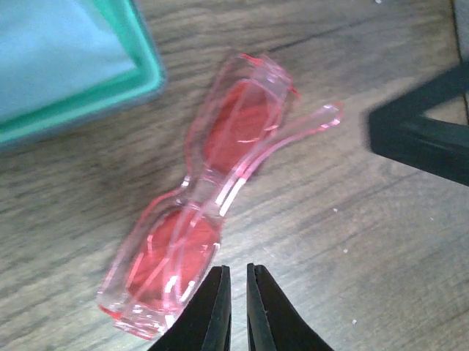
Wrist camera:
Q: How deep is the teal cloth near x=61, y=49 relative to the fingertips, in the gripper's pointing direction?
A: It's 2.5 in.
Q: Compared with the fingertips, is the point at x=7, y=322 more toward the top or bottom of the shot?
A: The point at x=7, y=322 is nearer the bottom of the shot than the fingertips.
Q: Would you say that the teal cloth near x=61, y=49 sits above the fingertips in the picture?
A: Yes.
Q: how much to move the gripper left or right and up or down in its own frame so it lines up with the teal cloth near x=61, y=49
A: You'd move 3.0 in to the left and 2.8 in up.
